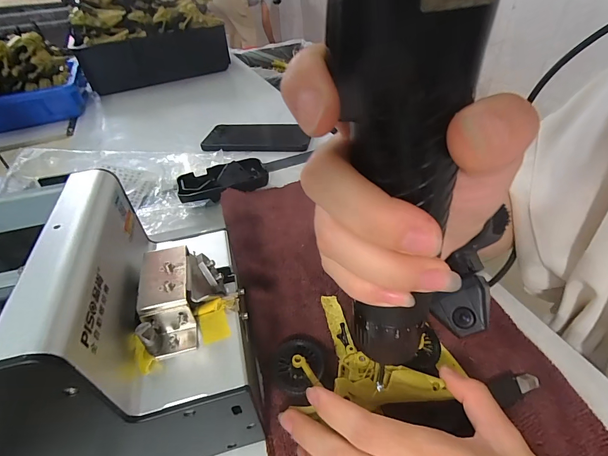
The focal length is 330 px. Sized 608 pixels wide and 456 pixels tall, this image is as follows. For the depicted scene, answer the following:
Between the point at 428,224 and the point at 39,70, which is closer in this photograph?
the point at 428,224

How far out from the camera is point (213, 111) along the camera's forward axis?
0.71 metres

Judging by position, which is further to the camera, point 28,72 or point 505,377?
point 28,72

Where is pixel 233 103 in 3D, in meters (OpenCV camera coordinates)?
(-0.153, -0.270, 0.718)

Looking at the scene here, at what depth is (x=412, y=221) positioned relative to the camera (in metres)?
0.10

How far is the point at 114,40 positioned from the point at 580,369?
35.15 inches

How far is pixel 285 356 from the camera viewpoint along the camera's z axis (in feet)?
0.78

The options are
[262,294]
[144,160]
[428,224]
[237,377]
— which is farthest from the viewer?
[144,160]

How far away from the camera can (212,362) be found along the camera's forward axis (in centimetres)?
17.5

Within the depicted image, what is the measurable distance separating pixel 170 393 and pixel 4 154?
633 millimetres

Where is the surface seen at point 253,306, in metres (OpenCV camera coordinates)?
(-0.043, 0.065, 0.277)

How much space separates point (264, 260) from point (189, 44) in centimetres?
66.9

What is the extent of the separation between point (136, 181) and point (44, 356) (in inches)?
14.44

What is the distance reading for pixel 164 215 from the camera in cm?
39.4

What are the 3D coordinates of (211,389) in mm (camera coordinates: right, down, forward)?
(-46, 80, 165)

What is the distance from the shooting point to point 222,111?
27.98 inches

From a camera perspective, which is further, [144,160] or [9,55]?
[9,55]

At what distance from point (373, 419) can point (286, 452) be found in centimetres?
6.4

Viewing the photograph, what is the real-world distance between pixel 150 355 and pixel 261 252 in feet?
0.54

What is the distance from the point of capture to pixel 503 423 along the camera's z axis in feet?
0.60

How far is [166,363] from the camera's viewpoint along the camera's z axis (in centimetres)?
17.5

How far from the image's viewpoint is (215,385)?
16.6 cm

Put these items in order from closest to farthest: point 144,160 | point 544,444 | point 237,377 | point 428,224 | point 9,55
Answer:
point 428,224
point 237,377
point 544,444
point 144,160
point 9,55
